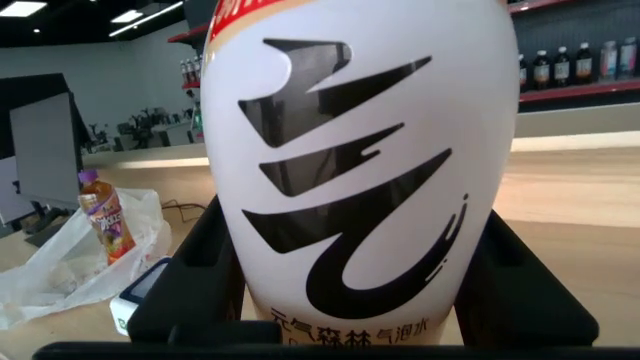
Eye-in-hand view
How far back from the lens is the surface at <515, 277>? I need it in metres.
Approximately 0.074 metres.
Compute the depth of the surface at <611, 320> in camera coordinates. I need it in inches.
It's 13.6 inches away.
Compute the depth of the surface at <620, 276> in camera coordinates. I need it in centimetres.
Looks like 39.3 centimetres.
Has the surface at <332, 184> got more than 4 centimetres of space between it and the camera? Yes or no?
yes
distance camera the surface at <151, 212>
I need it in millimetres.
733 millimetres, roughly.
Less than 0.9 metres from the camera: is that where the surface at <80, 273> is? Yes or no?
yes
